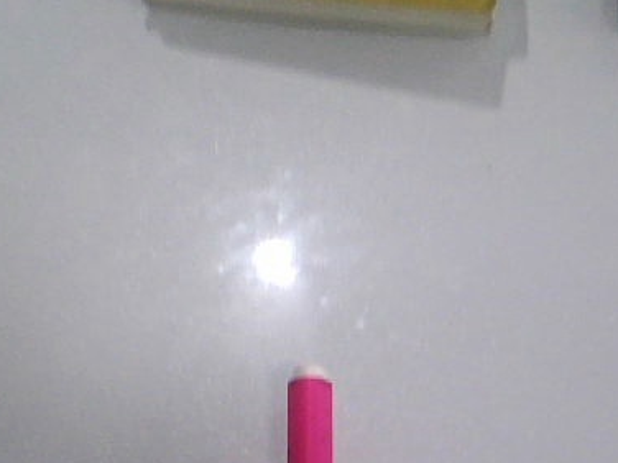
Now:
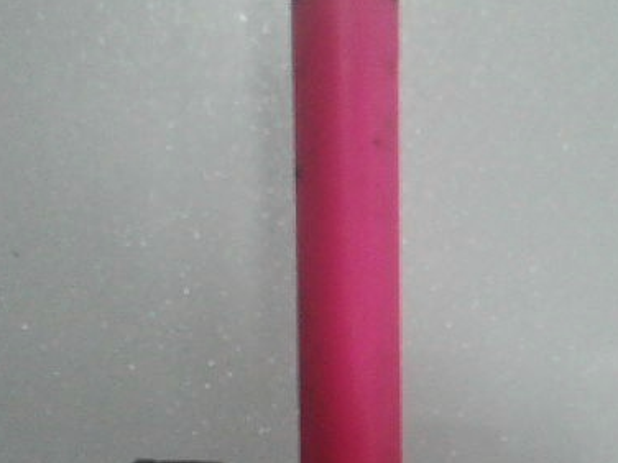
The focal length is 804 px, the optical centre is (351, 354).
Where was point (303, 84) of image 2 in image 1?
[290, 432]
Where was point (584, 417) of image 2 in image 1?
out of view
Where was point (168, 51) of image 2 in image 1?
[235, 420]
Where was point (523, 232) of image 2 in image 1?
out of view
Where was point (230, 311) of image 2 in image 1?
out of view
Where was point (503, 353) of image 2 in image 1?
out of view
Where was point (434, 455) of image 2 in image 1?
out of view
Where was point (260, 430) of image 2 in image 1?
out of view
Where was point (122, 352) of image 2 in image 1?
out of view
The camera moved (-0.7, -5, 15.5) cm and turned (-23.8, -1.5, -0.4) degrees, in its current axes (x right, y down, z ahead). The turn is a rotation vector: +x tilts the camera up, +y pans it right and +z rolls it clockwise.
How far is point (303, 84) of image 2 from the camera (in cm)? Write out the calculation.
Same point in image 1: (290, 432)
Lens distortion: small
With the camera's turn undone = (290, 432) rotated by (23.8, 1.5, 0.4) degrees = (310, 88)
Shift in x = 310 - 303 = 7 px, too small to triangulate
Estimated depth ≈ 10.8 cm
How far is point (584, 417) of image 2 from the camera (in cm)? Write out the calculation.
Same point in image 1: out of view, so can't triangulate
Estimated depth ≈ 12.2 cm
